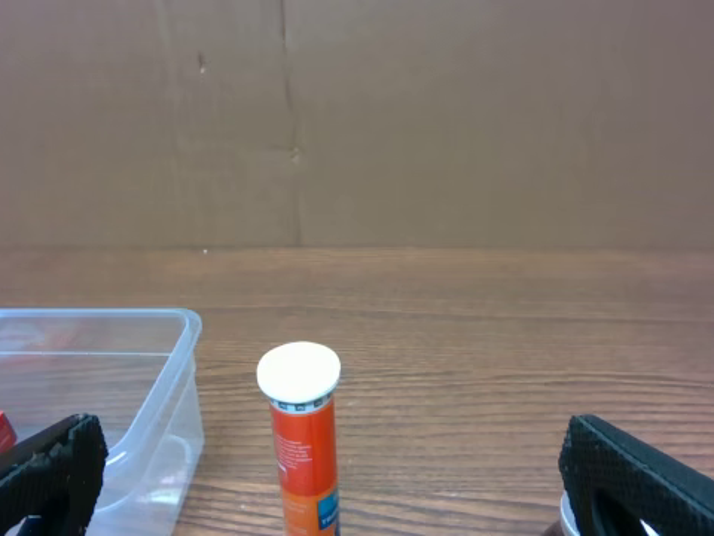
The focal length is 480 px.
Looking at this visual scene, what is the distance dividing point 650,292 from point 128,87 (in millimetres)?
626

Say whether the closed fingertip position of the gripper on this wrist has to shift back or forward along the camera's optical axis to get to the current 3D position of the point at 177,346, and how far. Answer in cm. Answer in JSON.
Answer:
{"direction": "forward", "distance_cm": 17.6}

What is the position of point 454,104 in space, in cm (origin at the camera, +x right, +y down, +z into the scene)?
(11.0, -18.5, 55.3)

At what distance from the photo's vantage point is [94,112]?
1.868ft

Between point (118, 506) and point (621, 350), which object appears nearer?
point (118, 506)

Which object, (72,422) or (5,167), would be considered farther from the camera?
(5,167)

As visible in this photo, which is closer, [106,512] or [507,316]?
[106,512]

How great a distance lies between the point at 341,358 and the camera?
0.425 m

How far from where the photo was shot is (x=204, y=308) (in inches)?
19.86

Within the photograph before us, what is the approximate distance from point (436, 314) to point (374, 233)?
177 millimetres

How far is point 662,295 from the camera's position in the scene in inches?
20.21

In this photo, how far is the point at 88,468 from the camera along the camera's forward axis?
0.289 feet

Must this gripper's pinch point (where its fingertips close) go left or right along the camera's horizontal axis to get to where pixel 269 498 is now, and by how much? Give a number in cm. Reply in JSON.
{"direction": "left", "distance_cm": 4.8}

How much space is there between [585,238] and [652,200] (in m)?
0.084

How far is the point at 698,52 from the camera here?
0.520 m

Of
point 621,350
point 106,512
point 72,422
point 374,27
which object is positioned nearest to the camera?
point 72,422

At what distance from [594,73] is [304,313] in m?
0.403

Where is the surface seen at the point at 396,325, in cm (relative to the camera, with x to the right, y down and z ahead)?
(3.7, 5.5, 47.1)

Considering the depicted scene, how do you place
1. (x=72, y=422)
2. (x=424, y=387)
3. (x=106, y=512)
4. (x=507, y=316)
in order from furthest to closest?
(x=507, y=316)
(x=424, y=387)
(x=106, y=512)
(x=72, y=422)

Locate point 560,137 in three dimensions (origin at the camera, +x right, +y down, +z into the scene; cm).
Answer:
(23.1, -14.9, 56.5)

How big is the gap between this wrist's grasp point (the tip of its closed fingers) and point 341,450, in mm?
255

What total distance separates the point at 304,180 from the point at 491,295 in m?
0.262

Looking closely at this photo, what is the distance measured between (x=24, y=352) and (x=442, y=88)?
476mm

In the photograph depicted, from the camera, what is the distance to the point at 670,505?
2.67 inches

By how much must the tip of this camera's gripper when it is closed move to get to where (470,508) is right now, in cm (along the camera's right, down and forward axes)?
(7.4, 10.9, 19.7)

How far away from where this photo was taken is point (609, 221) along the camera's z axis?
60.7cm

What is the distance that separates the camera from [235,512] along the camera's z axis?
0.288 metres
